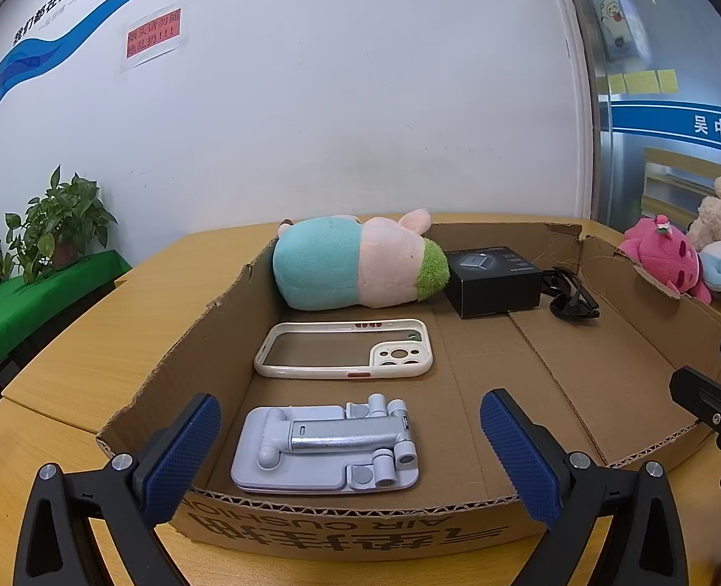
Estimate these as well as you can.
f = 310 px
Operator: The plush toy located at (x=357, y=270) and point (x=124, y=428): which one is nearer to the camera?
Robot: point (x=124, y=428)
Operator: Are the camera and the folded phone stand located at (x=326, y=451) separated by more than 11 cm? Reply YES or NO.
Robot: YES
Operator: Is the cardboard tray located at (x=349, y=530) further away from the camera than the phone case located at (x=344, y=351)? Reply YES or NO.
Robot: NO
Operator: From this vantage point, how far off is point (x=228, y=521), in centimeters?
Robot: 9.1
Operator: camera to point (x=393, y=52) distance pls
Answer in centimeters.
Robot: 68.4
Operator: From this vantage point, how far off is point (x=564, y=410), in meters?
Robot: 0.184
